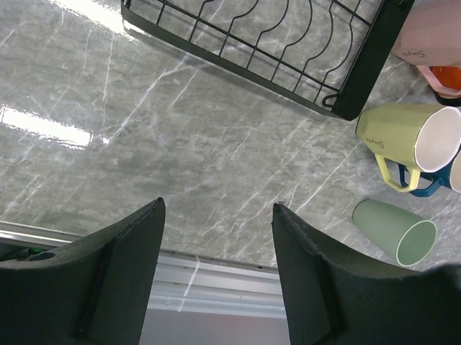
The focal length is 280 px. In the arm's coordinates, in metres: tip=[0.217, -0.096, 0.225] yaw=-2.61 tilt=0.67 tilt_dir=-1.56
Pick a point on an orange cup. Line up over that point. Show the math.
Orange cup: pixel (446, 75)
Going straight down, the gripper lands at: (160, 137)
Gap right in the picture ≈ 0.374 m
Gap up in the picture ≈ 0.078 m
Picture right, in the arm's axes = (cos(yaw), sin(yaw)) = (cos(-2.61), sin(-2.61)) = (-0.862, -0.507)
Picture up, in the arm's axes = (-sin(yaw), cos(yaw)) = (0.507, -0.862)
Move = gap right · picture right + gap up · picture up = 0.374 · (-0.862, -0.507) + 0.078 · (0.507, -0.862) = (-0.283, -0.257) m
Target = tip + move = (0.217, -0.096) + (-0.283, -0.257) = (-0.066, -0.353) m
Distance to move = √((-0.283)² + (-0.257)²) = 0.382 m
Lined up to begin with (within 0.02 m)? 0.382 ≥ 0.02, so no
